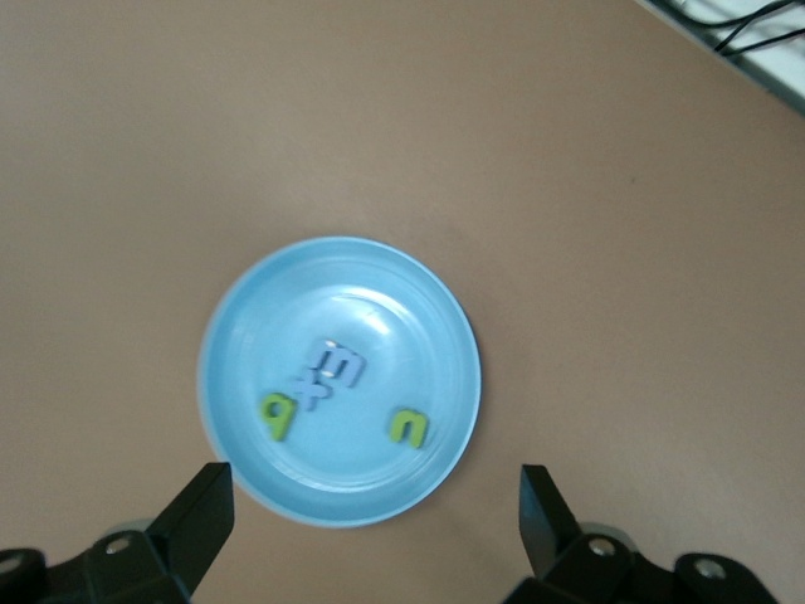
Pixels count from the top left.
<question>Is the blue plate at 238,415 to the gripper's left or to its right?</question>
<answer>My answer: left.</answer>
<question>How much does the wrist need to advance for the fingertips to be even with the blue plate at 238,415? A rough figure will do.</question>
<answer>Estimated 19 cm.</answer>
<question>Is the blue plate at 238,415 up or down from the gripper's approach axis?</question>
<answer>Move the gripper down.</answer>
